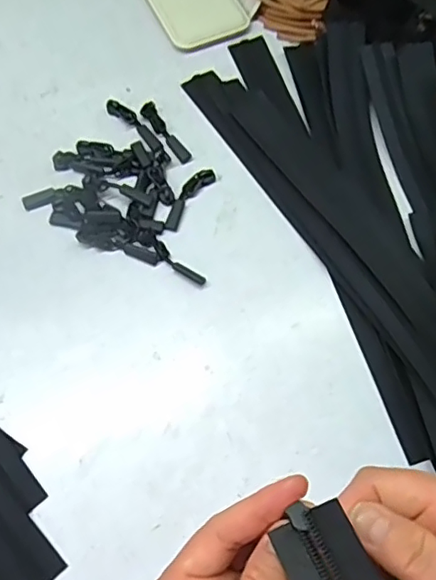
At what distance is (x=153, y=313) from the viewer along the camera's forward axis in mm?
382

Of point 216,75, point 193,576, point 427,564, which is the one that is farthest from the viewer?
point 216,75

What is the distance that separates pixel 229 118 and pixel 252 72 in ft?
0.178

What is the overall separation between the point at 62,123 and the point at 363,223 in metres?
0.238

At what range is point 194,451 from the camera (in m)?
0.343

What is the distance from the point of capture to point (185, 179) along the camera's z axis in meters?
0.424

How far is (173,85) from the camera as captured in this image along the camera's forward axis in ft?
1.516

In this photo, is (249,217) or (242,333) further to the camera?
(249,217)

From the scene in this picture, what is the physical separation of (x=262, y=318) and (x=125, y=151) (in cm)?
16.3

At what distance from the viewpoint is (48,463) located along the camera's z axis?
1.100 ft

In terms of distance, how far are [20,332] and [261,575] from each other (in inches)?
9.00

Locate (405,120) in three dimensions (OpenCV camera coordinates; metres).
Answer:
(0.143, -0.129, 0.447)

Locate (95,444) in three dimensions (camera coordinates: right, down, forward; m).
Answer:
(-0.076, 0.096, 0.342)

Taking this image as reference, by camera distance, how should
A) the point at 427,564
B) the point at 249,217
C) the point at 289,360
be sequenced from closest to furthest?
the point at 427,564 < the point at 289,360 < the point at 249,217

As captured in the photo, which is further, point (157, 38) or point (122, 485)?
point (157, 38)

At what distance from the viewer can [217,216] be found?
0.414m

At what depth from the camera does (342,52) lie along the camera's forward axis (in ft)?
1.480

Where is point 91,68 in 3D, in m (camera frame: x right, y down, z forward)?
(-0.101, -0.175, 0.467)

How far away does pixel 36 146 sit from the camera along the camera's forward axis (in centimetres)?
43.2

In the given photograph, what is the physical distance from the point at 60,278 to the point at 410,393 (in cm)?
24.5

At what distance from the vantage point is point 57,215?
405 mm

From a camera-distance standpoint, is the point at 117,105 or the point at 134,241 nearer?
the point at 134,241

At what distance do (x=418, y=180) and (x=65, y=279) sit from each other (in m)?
0.269
